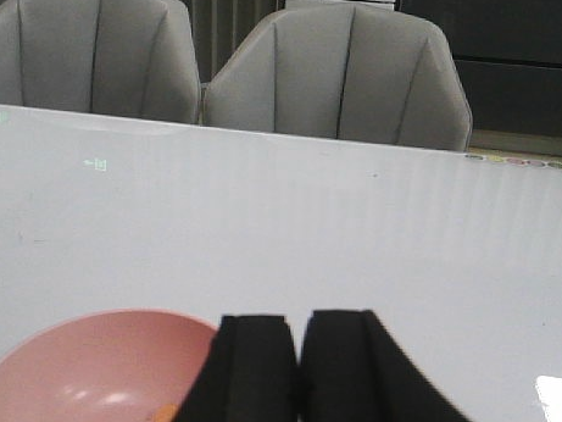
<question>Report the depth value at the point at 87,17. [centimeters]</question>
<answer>120.1 centimeters, roughly.</answer>
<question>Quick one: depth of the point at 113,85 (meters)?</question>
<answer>Somewhere near 1.200 meters.</answer>
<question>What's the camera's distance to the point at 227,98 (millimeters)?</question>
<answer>About 1096 millimeters from the camera.</answer>
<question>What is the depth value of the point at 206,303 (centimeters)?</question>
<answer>The depth is 47.8 centimeters.</answer>
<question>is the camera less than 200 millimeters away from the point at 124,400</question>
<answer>no</answer>
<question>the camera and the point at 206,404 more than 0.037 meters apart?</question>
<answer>yes</answer>
